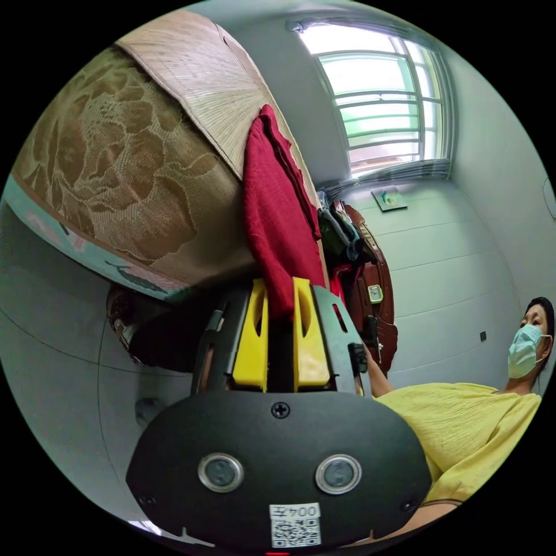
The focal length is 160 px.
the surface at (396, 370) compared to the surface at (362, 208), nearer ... The surface at (396, 370)
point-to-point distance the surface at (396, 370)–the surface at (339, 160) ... 9 feet
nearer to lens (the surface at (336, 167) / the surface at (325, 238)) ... The surface at (325, 238)
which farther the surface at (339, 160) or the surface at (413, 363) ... The surface at (339, 160)
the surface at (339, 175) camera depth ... 7 feet
